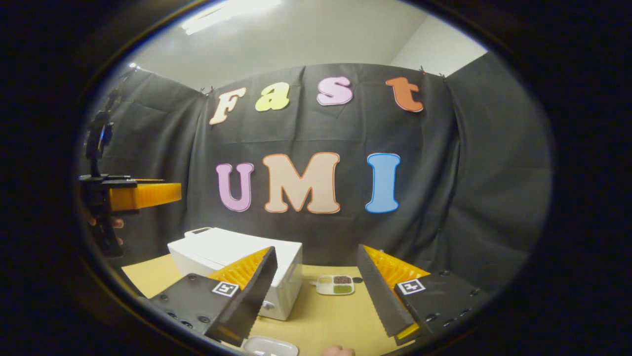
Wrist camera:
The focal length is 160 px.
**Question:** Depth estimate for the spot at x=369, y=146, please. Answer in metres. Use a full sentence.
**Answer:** Along the camera's viewing axis, the spot at x=369, y=146 is 0.712 m out.

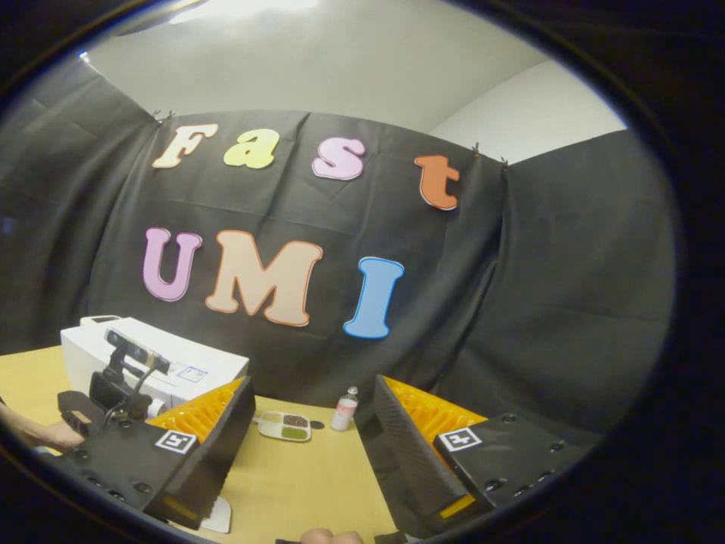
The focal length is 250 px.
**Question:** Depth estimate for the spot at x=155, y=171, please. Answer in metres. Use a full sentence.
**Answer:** Along the camera's viewing axis, the spot at x=155, y=171 is 0.709 m out.

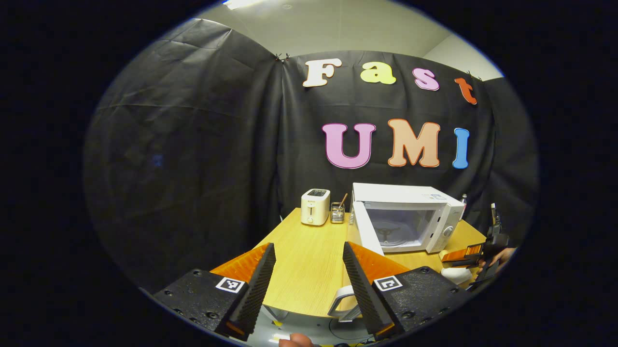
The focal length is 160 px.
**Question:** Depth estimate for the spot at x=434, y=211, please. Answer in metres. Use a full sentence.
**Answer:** Along the camera's viewing axis, the spot at x=434, y=211 is 0.364 m out.

